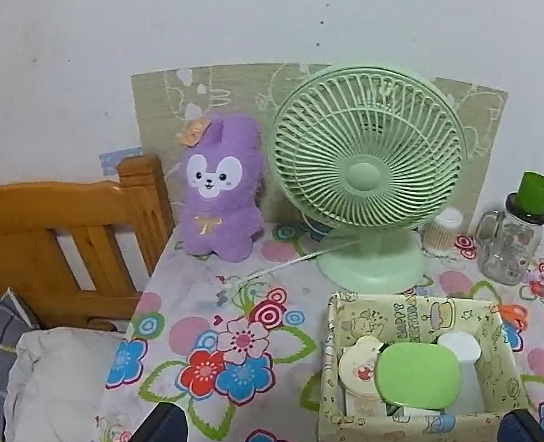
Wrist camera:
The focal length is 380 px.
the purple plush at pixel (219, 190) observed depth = 56 centimetres
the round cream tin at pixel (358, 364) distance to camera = 38 centimetres
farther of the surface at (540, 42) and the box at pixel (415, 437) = the surface at (540, 42)
